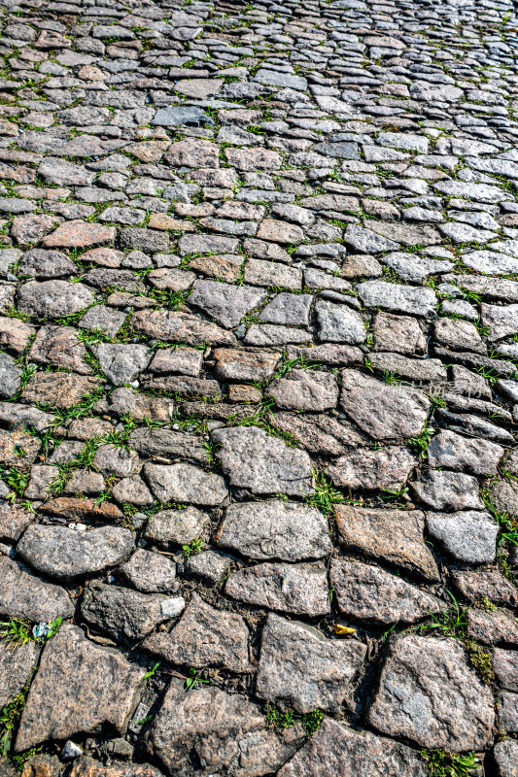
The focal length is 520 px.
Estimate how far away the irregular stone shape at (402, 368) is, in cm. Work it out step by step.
Endpoints: (368, 360), (446, 371)
Physical span ≈ 39.7 cm
Span in pixels = √((446 - 368)² + (371 - 360)²) = 79 px
Distance = focal length · physical span / span in pixels = 520 · 39.7 / 79 = 261.3 cm
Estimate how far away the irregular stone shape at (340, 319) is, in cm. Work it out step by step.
Endpoints: (317, 322), (363, 322)
Physical span ≈ 24.8 cm
Span in pixels = 363 - 317 = 46 px
Distance = focal length · physical span / span in pixels = 520 · 24.8 / 46 = 280.3 cm
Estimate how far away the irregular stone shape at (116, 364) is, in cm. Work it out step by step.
Endpoints: (91, 350), (149, 350)
Physical span ≈ 28.5 cm
Span in pixels = 149 - 91 = 58 px
Distance = focal length · physical span / span in pixels = 520 · 28.5 / 58 = 255.5 cm
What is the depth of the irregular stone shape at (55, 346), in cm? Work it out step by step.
Endpoints: (27, 355), (91, 371)
Physical span ≈ 32.7 cm
Span in pixels = √((91 - 27)² + (371 - 355)²) = 66 px
Distance = focal length · physical span / span in pixels = 520 · 32.7 / 66 = 257.6 cm
